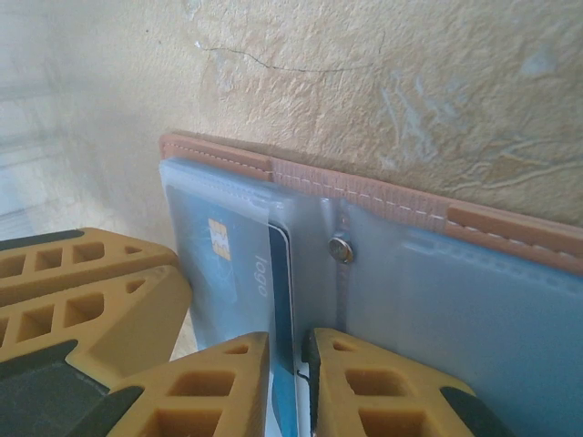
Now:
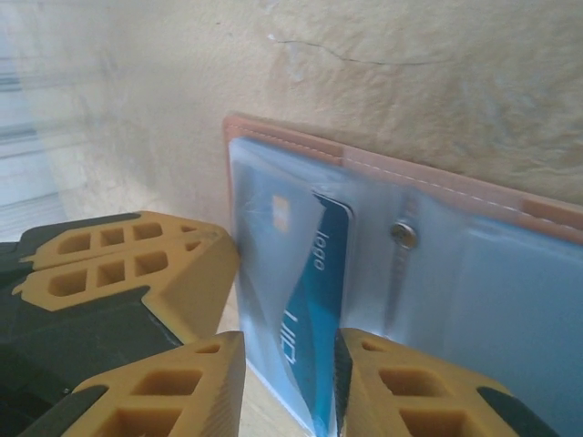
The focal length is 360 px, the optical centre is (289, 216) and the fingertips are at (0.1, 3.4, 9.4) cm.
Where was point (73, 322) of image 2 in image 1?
out of view
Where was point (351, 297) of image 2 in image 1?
[299, 319]
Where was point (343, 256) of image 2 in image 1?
[286, 279]
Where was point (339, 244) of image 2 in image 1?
[278, 268]
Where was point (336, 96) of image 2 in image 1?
[265, 106]
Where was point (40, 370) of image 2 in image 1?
out of view
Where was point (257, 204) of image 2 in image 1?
[195, 229]
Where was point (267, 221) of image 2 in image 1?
[207, 247]
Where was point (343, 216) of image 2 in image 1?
[278, 237]
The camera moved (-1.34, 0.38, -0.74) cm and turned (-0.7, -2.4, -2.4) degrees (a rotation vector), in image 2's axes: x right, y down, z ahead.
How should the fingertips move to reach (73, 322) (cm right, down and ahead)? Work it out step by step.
Same point in image 1: out of view, so can't triangulate
Estimated depth: about 9.1 cm
Right of the camera = (x - centre x) * depth / focal length = (73 - 289) * 9.1 / 360 = -5.5 cm
Down from the camera = (y - centre y) * depth / focal length = (322 - 216) * 9.1 / 360 = 2.7 cm
Offset = (right, down, depth) - fingertips = (-5.5, 2.7, 9.1) - (0.1, 3.4, 9.4) = (-5.6, -0.7, -0.3) cm
Between the fingers? no
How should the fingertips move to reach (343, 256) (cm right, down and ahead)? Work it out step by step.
Same point in image 1: (286, 279)
Lens distortion: small
Without the rotation = (286, 279) rotated by (0.7, 2.4, 2.4) degrees = (299, 275)
Disparity in x = 299 - 343 = -44 px
Pixels from centre = 299 - 289 = 10 px
Depth = (focal length * move right - pixels from centre * move ahead) / disparity = (360 * (-1.34) - 10 * (-0.74)) / (-44) = (-482.4 - (-7.4)) / (-44) = -475 / (-44) = 10.8 cm
Right of the camera = (x - centre x) * depth / focal length = (343 - 289) * 10.8 / 360 = 1.6 cm
Down from the camera = (y - centre y) * depth / focal length = (256 - 216) * 10.8 / 360 = 1.2 cm
Offset = (right, down, depth) - fingertips = (1.6, 1.2, 10.8) - (0.1, 3.4, 9.4) = (1.5, -2.2, 1.4) cm
Between the fingers? no
